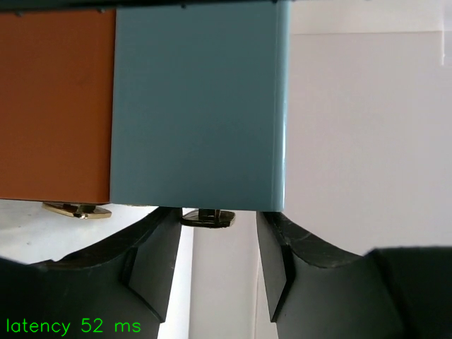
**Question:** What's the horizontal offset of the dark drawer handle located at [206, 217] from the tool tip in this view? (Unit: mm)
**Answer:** 4 mm to the left

